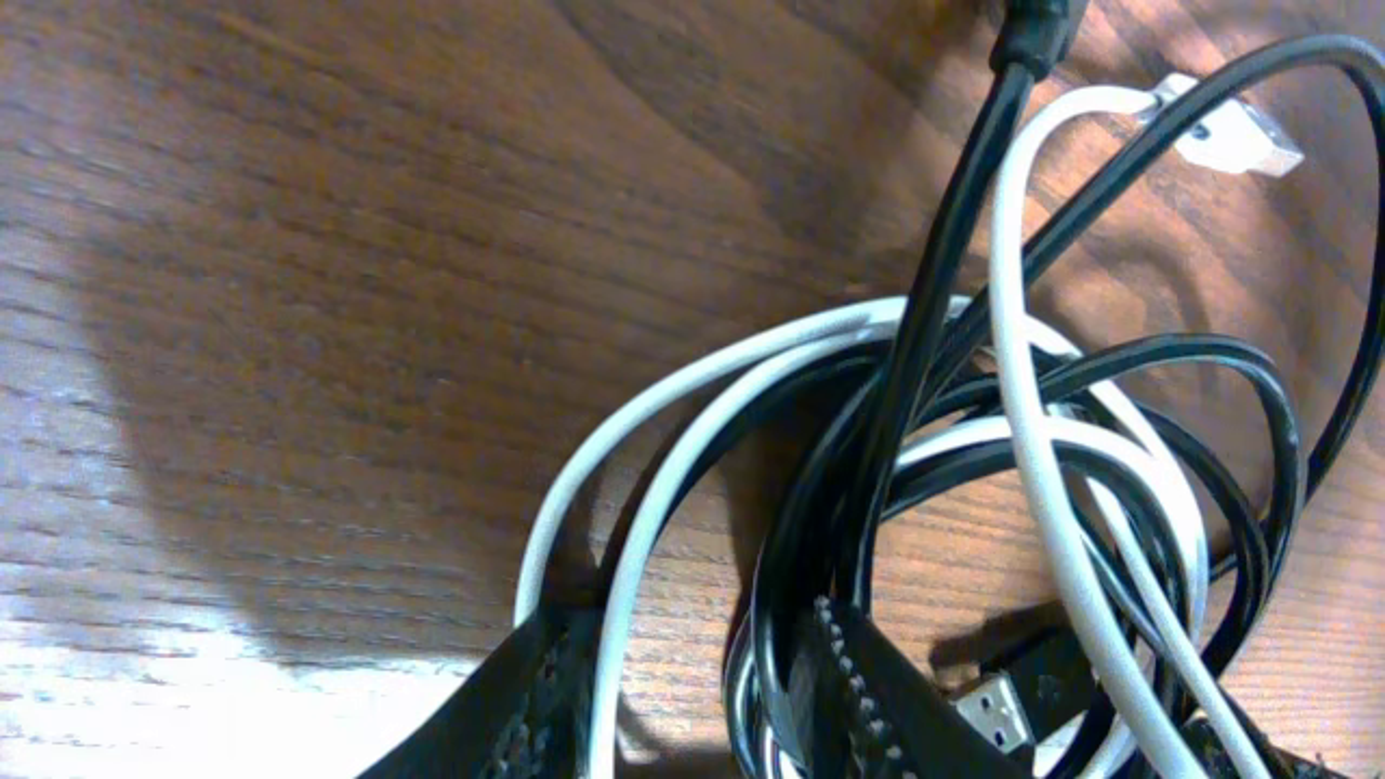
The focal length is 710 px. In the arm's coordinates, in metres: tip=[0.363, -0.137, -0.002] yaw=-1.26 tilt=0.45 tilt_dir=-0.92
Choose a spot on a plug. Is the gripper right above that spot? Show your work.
Plug: at (1238, 141)
Going straight down, the gripper lands at: (668, 605)
Offset right in the picture ≈ 0.103 m
Offset up in the picture ≈ 0.067 m
Picture right, in the arm's axes = (cos(yaw), sin(yaw)) = (cos(-1.26), sin(-1.26)) = (0.306, -0.952)
Picture up, in the arm's axes = (-sin(yaw), cos(yaw)) = (0.952, 0.306)
Move = offset right · picture right + offset up · picture up = 0.103 · (0.306, -0.952) + 0.067 · (0.952, 0.306) = (0.095, -0.078) m
Goal = tip + move = (0.363, -0.137) + (0.095, -0.078) = (0.458, -0.215) m
Length of the move = √(0.095² + (-0.078)²) = 0.123 m
Lined up (within 0.02 m)? 0.123 ≥ 0.02, so no
